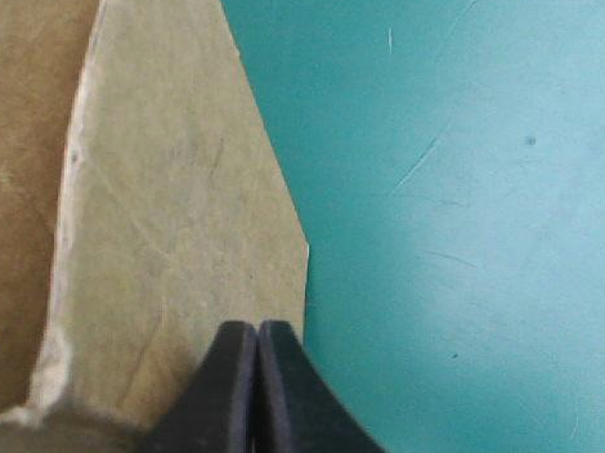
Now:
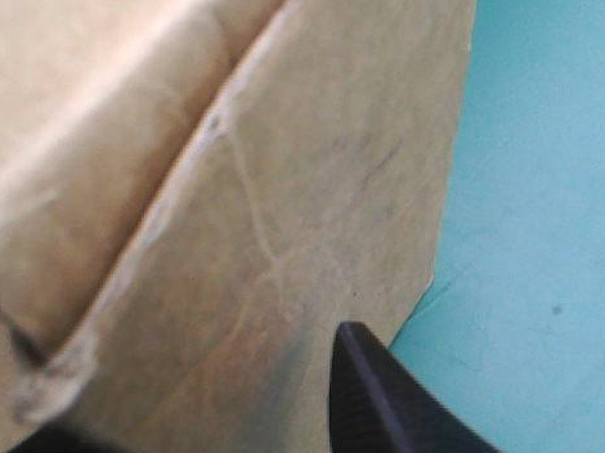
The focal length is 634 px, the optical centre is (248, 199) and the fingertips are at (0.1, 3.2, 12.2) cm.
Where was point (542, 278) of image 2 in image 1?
[515, 116]
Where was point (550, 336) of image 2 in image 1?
[528, 164]
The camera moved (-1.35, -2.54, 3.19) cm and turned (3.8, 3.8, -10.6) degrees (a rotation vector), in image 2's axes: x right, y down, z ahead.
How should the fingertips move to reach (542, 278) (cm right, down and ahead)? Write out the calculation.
In image 1: (515, 116)
Lens distortion: small
With the camera's turn undone = (515, 116) rotated by (-3.8, -3.8, 10.6) degrees = (473, 205)
Shift in y = 205 − 278 = -73 px
Pixels from centre = 205 − 199 = 6 px
Depth = (focal length × move down − pixels from centre × move ahead) ÷ shift = (634 × (-2.54) − 6 × 3.19) ÷ (-73) = (-1610.36 − 19.14) ÷ (-73) = -1629.5 ÷ (-73) = 22.3 cm
Right of the camera = (x − centre x) × depth ÷ focal length = (542 − 248) × 22.3 ÷ 634 = 10.3 cm
Down from the camera = (y − centre y) × depth ÷ focal length = (278 − 199) × 22.3 ÷ 634 = 2.8 cm
Offset = (right, down, depth) − fingertips = (10.3, 2.8, 22.3) − (0.1, 3.2, 12.2) = (10.2, -0.4, 10.1) cm
Would the fingertips close on that exact spot? no
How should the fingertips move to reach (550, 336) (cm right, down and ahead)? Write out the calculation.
In image 1: (528, 164)
Lens distortion: small
With the camera's turn undone = (528, 164) rotated by (-3.8, -3.8, 10.6) degrees = (477, 253)
Shift in y = 253 − 336 = -83 px
Pixels from centre = 253 − 199 = 54 px
Depth = (focal length × move down − pixels from centre × move ahead) ÷ shift = (634 × (-2.54) − 54 × 3.19) ÷ (-83) = (-1610.36 − 172.26) ÷ (-83) = -1782.62 ÷ (-83) = 21.5 cm
Right of the camera = (x − centre x) × depth ÷ focal length = (550 − 248) × 21.5 ÷ 634 = 10.2 cm
Down from the camera = (y − centre y) × depth ÷ focal length = (336 − 199) × 21.5 ÷ 634 = 4.6 cm
Offset = (right, down, depth) − fingertips = (10.2, 4.6, 21.5) − (0.1, 3.2, 12.2) = (10.1, 1.4, 9.3) cm
Would the fingertips close on that exact spot? no
